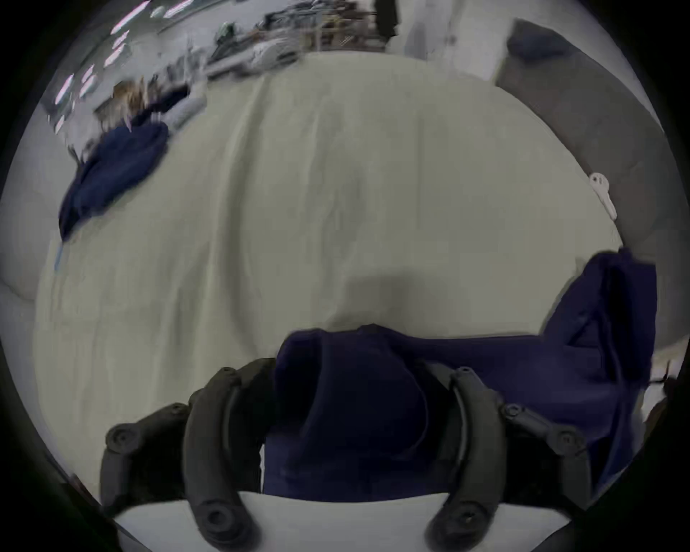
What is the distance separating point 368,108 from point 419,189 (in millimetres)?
109

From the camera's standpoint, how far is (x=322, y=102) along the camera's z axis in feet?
0.505

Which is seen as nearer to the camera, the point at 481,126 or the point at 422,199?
the point at 422,199

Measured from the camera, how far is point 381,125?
143 mm

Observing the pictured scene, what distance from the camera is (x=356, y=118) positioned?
14.5cm

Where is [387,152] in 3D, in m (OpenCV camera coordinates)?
(0.032, -0.093, 0.133)

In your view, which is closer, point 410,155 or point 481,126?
point 410,155

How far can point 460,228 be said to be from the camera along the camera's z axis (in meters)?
0.121

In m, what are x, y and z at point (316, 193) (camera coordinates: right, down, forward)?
(-0.018, -0.054, 0.123)

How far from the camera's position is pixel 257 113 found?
150 millimetres

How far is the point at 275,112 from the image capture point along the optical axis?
0.149 metres

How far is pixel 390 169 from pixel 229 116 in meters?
0.187

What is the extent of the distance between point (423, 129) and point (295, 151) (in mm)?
115

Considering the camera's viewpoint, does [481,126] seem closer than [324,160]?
No

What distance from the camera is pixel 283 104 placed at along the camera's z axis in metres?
0.154

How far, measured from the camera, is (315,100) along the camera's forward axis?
0.509 ft

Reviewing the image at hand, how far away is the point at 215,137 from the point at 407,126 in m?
0.180

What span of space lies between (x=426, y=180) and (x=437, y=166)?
0.021 m

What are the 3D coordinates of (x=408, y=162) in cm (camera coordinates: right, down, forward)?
(4.6, -8.4, 13.1)

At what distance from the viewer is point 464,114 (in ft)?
0.532
